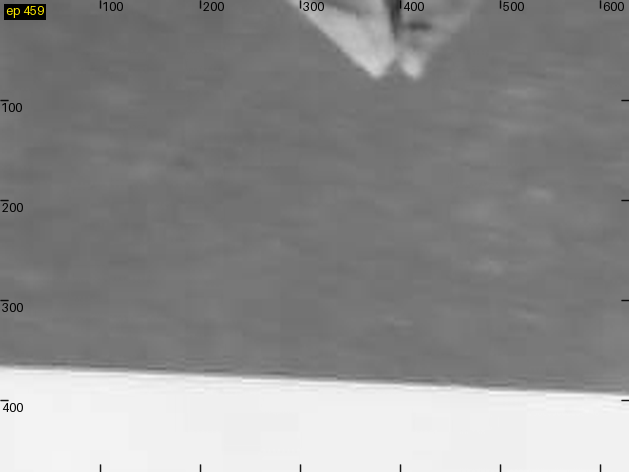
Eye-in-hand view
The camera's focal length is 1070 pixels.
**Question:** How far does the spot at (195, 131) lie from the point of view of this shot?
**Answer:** About 544 mm.

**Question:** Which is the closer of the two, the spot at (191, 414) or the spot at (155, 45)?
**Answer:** The spot at (155, 45).

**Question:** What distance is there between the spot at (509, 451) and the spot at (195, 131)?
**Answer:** About 389 mm.

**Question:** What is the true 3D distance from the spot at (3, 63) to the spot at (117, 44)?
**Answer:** About 58 mm.

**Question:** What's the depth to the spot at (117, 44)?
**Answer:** About 490 mm.

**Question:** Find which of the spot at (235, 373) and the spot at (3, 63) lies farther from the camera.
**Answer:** The spot at (235, 373).

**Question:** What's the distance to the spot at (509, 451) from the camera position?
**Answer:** About 795 mm.

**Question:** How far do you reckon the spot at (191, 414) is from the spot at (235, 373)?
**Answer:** About 45 mm.

